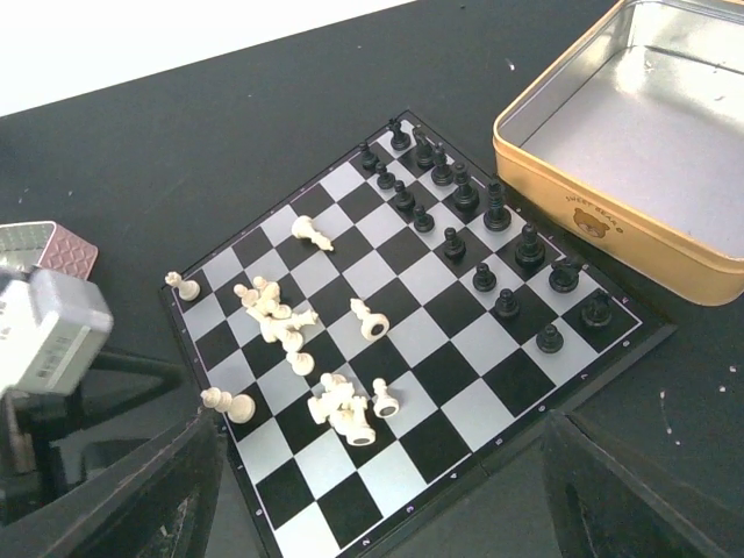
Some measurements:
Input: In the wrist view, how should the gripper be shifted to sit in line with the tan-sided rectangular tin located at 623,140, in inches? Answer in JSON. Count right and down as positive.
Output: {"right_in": 7.4, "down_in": -0.7}
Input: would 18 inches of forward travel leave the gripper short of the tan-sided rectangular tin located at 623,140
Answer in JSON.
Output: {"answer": false}
